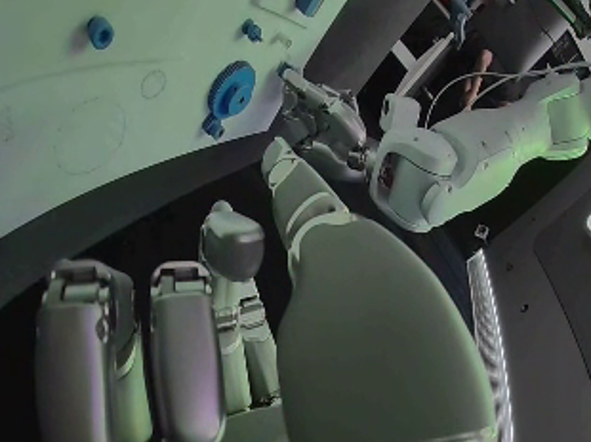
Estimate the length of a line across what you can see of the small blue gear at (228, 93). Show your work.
Physical size ≈ 6.0 cm
Opposite edges: (210, 113), (252, 69)
Size in the image = √((252 − 210)² + (113 − 69)²) = 61 px
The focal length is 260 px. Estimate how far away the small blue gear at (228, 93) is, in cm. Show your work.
Depth = focal length × physical size ÷ size in the image = 260 × 6.0 ÷ 61 = 25.6 cm
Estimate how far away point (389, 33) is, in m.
0.49
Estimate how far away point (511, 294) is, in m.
1.43
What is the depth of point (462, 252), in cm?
211.8
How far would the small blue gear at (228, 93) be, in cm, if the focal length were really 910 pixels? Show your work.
Depth = focal length × physical size ÷ size in the image = 910 × 6.0 ÷ 61 = 89.5 cm
